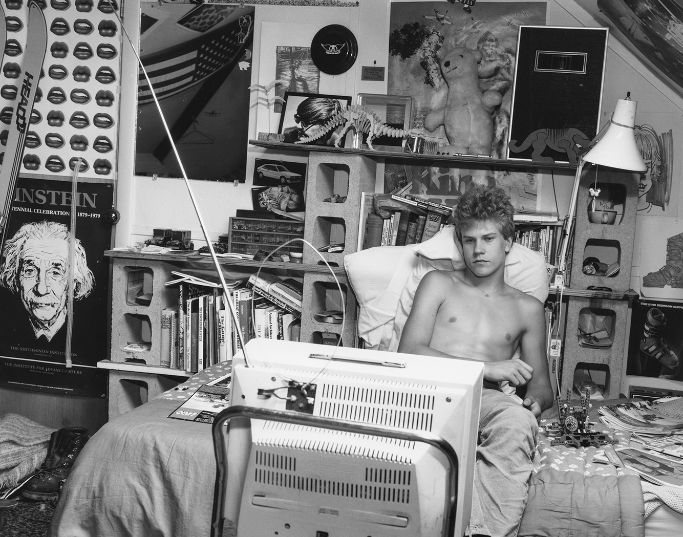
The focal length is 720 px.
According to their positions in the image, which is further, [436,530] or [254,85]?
[254,85]

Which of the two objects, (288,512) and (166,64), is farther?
(166,64)

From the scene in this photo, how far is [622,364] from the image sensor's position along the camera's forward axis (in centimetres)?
289

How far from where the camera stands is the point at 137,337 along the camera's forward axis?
3355 millimetres

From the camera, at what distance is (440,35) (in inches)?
119

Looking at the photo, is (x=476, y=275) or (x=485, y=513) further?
(x=476, y=275)

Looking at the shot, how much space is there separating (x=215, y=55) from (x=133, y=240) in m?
0.95

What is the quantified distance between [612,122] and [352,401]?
175 cm

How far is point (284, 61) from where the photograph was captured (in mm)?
3179

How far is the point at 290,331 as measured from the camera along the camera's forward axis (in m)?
3.07

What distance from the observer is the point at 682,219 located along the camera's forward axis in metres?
2.94

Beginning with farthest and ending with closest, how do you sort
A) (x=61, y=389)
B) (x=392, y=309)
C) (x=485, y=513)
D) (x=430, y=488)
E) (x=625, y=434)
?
1. (x=61, y=389)
2. (x=392, y=309)
3. (x=625, y=434)
4. (x=485, y=513)
5. (x=430, y=488)

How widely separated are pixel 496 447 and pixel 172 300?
175 cm

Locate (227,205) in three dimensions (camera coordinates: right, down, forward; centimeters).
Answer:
(-52, -29, 328)

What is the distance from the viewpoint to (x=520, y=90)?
2854 mm

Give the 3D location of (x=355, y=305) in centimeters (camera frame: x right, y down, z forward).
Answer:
(6, 15, 296)

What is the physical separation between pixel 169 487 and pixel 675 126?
2.36 meters

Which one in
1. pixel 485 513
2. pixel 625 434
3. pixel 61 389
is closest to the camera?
pixel 485 513

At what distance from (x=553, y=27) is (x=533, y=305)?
1.10 metres

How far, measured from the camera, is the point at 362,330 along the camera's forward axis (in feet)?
9.40

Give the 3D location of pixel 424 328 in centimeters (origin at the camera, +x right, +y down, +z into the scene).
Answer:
(29, 21, 253)

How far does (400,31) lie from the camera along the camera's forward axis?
3.07 metres

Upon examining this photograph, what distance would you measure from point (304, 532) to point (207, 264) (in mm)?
2005
